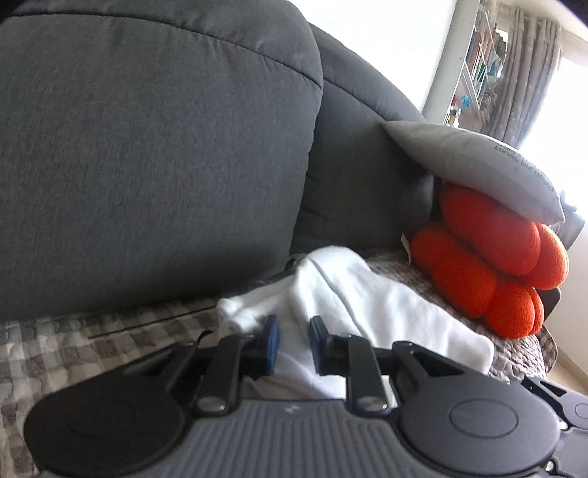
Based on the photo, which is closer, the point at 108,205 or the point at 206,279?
the point at 108,205

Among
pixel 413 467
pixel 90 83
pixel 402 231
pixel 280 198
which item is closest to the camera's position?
pixel 413 467

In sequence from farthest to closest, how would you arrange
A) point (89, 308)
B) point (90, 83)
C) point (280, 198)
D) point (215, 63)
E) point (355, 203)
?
point (355, 203) > point (280, 198) > point (215, 63) > point (89, 308) > point (90, 83)

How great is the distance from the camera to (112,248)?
179 mm

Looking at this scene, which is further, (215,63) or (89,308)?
(215,63)

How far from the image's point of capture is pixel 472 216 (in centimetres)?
39.8

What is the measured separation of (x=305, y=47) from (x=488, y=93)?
184.8 centimetres

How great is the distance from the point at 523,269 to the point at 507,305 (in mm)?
69

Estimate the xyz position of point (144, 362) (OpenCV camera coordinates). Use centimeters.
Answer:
(-4.7, 3.3, 7.5)

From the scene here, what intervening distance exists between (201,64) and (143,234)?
0.168 metres

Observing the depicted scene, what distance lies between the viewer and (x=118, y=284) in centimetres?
19.1

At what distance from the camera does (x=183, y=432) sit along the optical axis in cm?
5.0

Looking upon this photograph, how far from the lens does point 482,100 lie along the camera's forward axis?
1258mm

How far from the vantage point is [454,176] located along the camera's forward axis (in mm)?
435

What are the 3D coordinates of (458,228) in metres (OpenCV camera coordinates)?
(0.308, -0.056, 0.437)

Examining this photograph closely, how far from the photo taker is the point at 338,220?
42.7cm

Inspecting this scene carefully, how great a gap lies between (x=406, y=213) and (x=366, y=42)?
0.535 meters

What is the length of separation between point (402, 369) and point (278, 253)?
0.248 meters

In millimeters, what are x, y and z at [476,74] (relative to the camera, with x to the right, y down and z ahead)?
(1017, -1016, 989)

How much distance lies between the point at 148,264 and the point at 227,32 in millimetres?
253

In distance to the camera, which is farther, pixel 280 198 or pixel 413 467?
pixel 280 198

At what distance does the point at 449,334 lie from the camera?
0.194m

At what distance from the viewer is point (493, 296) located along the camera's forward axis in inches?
14.65
